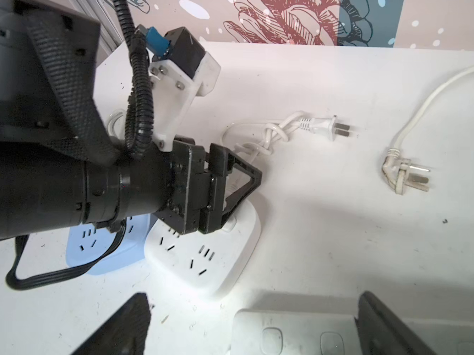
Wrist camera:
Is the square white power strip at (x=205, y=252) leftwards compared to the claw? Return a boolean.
True

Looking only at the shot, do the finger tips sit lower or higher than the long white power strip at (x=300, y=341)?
The finger tips are higher in the shot.

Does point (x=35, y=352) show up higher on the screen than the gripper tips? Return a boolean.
False.

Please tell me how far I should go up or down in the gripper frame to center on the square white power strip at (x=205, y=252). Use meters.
Shift 0.076 meters down.

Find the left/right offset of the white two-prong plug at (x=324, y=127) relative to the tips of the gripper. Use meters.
I'd say 0.093 meters right.

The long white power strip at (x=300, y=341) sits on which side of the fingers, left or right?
The long white power strip at (x=300, y=341)? right.

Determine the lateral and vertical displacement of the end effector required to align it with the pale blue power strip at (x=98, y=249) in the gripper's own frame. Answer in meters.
In the gripper frame, pointing the fingers straight at the pale blue power strip at (x=98, y=249) calls for a shift of 0.156 meters left and 0.094 meters down.

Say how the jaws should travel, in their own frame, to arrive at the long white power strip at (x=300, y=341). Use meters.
It's 0.035 meters right, 0.092 meters down and 0.037 meters forward in the gripper's frame.

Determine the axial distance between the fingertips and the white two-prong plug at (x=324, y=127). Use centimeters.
The white two-prong plug at (x=324, y=127): 22.5 centimeters.

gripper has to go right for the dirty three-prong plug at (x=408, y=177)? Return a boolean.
True

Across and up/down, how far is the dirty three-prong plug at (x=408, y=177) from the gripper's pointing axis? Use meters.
In the tool frame, pointing the fingers straight at the dirty three-prong plug at (x=408, y=177) calls for a shift of 0.150 meters right and 0.023 meters down.

